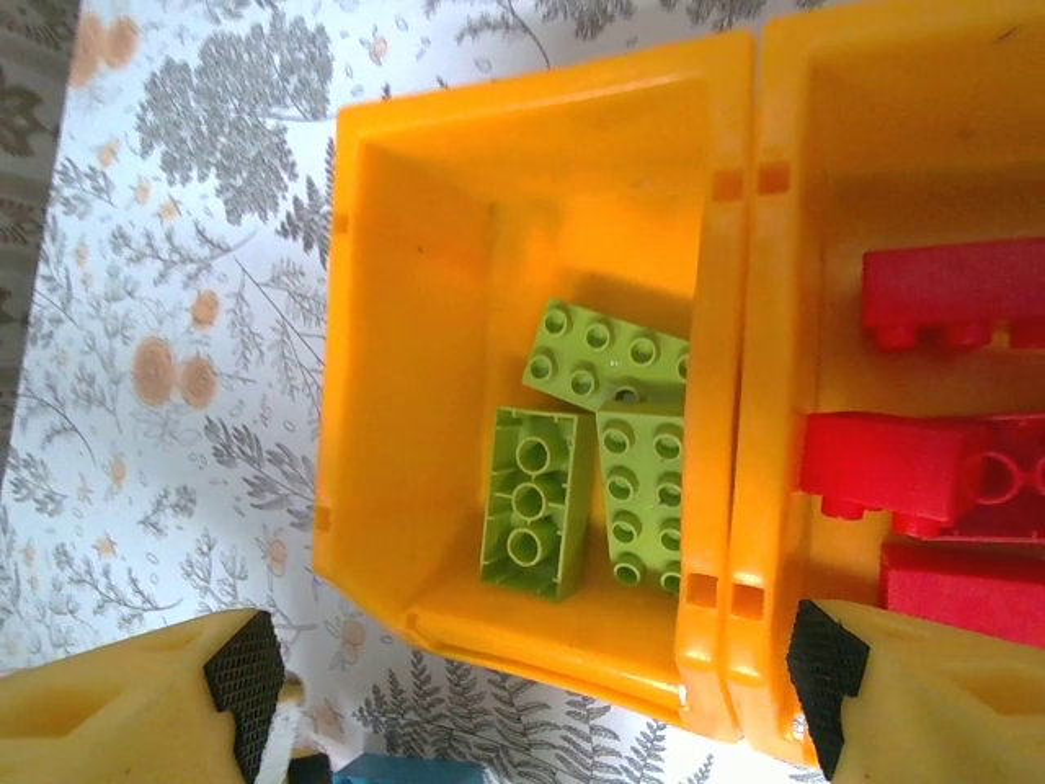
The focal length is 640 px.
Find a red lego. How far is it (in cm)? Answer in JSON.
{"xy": [949, 293], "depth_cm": 15.5}
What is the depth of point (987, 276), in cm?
15.1
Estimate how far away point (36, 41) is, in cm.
44.3
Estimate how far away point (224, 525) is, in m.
0.330
